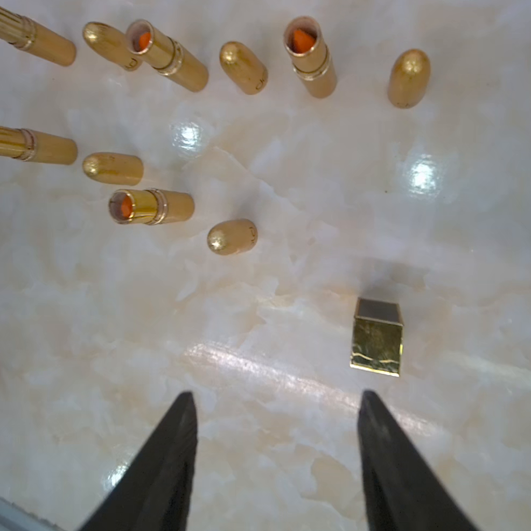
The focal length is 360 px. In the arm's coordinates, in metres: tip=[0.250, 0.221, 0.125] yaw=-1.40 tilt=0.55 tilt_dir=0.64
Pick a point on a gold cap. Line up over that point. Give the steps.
Gold cap: at (243, 66)
Going straight down, the gripper lands at: (332, 311)
Gap right in the image ≈ -0.045 m
Gap up in the image ≈ 0.124 m
Image right, in the arm's axes = (cos(yaw), sin(yaw)) = (cos(-1.40), sin(-1.40)) = (0.170, -0.985)
Image up, in the arm's axes = (-sin(yaw), cos(yaw)) = (0.985, 0.170)
Move = gap right × image right + gap up × image up = -0.045 × (0.170, -0.985) + 0.124 × (0.985, 0.170) = (0.114, 0.065) m
New position = tip + move = (0.250, 0.221) + (0.114, 0.065) = (0.364, 0.286) m
Length of the move = √(0.114² + 0.065²) = 0.131 m
Lined up before moving (within 0.02 m)? 0.131 ≥ 0.02, so no
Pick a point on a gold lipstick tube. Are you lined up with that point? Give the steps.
Gold lipstick tube: at (2, 23)
Going straight down, the gripper lands at: (332, 311)
Gap right in the image ≈ -0.187 m
Gap up in the image ≈ 0.154 m
Image right, in the arm's axes = (cos(yaw), sin(yaw)) = (cos(-1.40), sin(-1.40)) = (0.170, -0.985)
Image up, in the arm's axes = (-sin(yaw), cos(yaw)) = (0.985, 0.170)
Move = gap right × image right + gap up × image up = -0.187 × (0.170, -0.985) + 0.154 × (0.985, 0.170) = (0.120, 0.210) m
New position = tip + move = (0.250, 0.221) + (0.120, 0.210) = (0.370, 0.431) m
Length of the move = √(0.120² + 0.210²) = 0.242 m
Lined up (within 0.02 m)? 0.242 ≥ 0.02, so no
